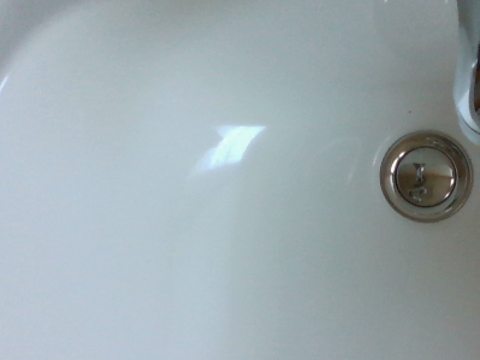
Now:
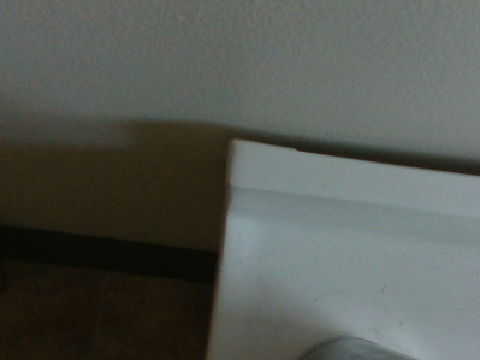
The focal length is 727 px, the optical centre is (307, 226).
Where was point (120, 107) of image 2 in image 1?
out of view
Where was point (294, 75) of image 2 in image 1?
out of view
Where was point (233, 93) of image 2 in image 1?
out of view
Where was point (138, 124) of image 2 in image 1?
out of view
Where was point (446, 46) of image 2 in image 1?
out of view
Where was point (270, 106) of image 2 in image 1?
out of view
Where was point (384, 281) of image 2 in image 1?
out of view
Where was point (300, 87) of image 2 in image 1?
out of view
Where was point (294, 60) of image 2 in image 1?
out of view
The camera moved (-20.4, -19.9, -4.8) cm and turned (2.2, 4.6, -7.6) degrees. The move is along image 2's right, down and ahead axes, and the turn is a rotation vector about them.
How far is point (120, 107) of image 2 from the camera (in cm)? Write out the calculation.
In image 1: out of view, so can't triangulate
Depth ≈ 31.0 cm
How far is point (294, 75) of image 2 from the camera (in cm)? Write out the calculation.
In image 1: out of view, so can't triangulate
Depth ≈ 24.2 cm
